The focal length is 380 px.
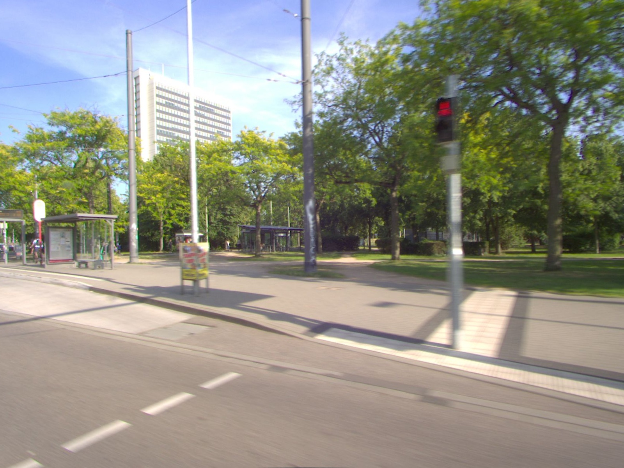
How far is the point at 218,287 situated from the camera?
11.1 m

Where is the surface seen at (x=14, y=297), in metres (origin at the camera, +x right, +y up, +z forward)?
(-8.33, -1.71, 10.50)

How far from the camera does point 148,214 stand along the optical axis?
60779mm

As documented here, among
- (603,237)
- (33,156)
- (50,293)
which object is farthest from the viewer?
(603,237)

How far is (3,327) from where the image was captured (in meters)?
6.93

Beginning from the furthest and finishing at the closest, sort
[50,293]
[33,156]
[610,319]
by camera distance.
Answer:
[33,156] → [50,293] → [610,319]

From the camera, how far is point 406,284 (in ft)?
37.9

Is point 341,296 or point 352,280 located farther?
point 352,280

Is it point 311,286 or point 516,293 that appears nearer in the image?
point 516,293

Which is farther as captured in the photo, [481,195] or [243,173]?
[481,195]

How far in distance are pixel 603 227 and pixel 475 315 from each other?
37286mm

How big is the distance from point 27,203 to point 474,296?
4491 cm

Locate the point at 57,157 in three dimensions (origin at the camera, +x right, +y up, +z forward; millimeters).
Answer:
(-17963, 5171, 26704)

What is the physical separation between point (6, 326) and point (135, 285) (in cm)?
453

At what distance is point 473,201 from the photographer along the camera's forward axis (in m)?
34.8

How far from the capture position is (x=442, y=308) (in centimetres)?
774

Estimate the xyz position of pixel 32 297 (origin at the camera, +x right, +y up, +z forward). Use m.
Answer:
(-7.74, -1.69, 10.39)

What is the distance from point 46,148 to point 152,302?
76.9 feet

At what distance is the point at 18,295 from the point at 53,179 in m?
20.7

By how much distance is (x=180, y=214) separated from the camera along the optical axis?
186 feet

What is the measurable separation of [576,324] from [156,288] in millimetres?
9942

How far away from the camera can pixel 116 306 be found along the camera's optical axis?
8841 millimetres

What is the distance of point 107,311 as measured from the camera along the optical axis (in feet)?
26.9
